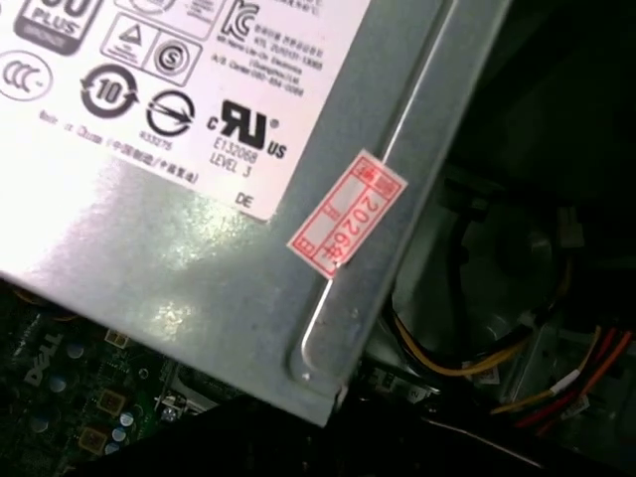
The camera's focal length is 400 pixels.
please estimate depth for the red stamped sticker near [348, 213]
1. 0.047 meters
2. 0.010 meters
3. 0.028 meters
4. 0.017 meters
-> 1
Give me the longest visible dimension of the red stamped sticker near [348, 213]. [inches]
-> 0.6 inches
